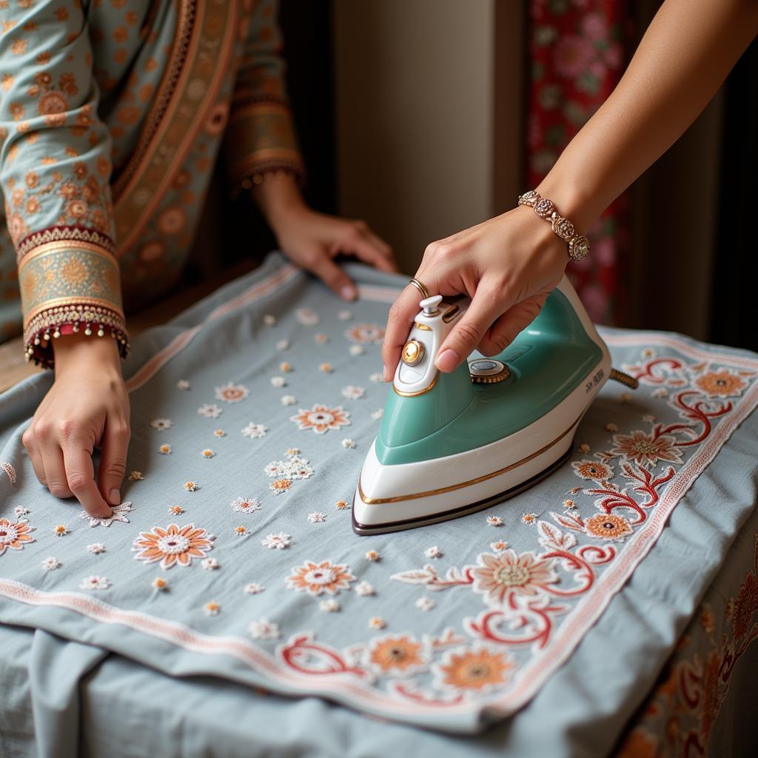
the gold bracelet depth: 102.4cm
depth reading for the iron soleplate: 98.9cm
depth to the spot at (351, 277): 138.5cm
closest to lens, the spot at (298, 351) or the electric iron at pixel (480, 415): The electric iron at pixel (480, 415)
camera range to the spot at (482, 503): 99.7cm
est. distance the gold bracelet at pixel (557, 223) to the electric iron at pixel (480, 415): 15.8cm
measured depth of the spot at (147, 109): 127.3cm
